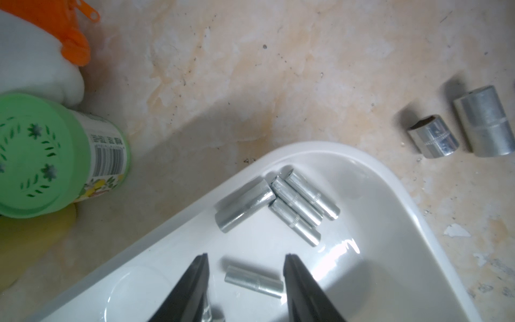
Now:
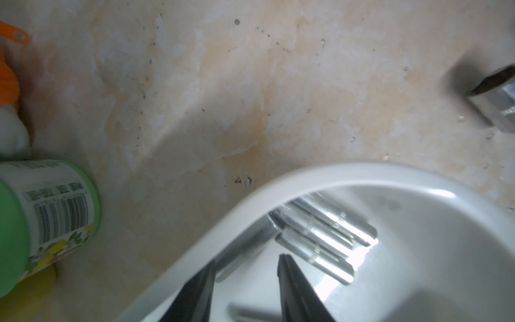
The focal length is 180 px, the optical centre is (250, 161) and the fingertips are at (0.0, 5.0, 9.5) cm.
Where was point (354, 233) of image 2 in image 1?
[324, 209]
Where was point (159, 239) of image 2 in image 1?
[175, 197]
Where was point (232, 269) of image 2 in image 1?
[233, 225]
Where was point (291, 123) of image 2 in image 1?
[292, 125]
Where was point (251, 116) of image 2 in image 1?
[264, 114]
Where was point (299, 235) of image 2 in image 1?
[286, 205]
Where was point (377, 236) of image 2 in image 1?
[340, 214]
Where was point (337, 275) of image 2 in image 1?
[308, 238]
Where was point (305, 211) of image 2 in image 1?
[293, 188]
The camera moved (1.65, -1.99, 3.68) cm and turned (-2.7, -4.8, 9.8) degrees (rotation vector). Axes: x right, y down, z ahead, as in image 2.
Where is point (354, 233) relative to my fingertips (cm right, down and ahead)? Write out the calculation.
Match in image 1: (324, 209)
Lens distortion: small
With the camera's turn undone = (324, 209) rotated by (2.7, 4.8, -9.8) degrees = (348, 187)
Shift in y = 187 − 233 = -46 px
Pixels from centre = 187 − 161 = 26 px
Depth = (focal length × move down − pixels from centre × move ahead) ÷ shift = (180 × (-1.99) − 26 × 3.68) ÷ (-46) = (-358.2 − 95.68) ÷ (-46) = -453.88 ÷ (-46) = 9.9 cm
Right of the camera ≈ 5.7 cm
Down from the camera ≈ 3.7 cm
Offset = (right, down, depth) − fingertips = (5.7, 3.7, 9.9) − (0.0, 5.0, 9.5) = (5.7, -1.3, 0.4) cm
Between the fingers? no
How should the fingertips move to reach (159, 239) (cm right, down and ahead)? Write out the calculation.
Match in image 1: (175, 197)
Lens distortion: small
With the camera's turn undone = (175, 197) rotated by (2.7, 4.8, -9.8) degrees = (199, 198)
Shift in y = 198 − 239 = -41 px
Pixels from centre = 198 − 161 = 37 px
Depth = (focal length × move down − pixels from centre × move ahead) ÷ shift = (180 × (-1.99) − 37 × 3.68) ÷ (-41) = (-358.2 − 136.16) ÷ (-41) = -494.36 ÷ (-41) = 12.1 cm
Right of the camera ≈ -6.0 cm
Down from the camera ≈ 4.8 cm
Offset = (right, down, depth) − fingertips = (-6.0, 4.8, 12.1) − (0.0, 5.0, 9.5) = (-6.0, -0.2, 2.6) cm
Between the fingers? no
